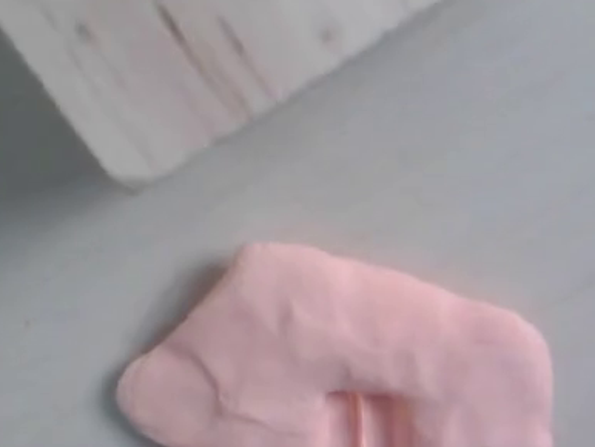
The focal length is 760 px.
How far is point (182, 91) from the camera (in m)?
0.078
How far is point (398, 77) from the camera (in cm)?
13.5
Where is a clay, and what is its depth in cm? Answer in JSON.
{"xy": [319, 359], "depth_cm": 14.4}
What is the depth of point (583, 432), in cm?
15.9
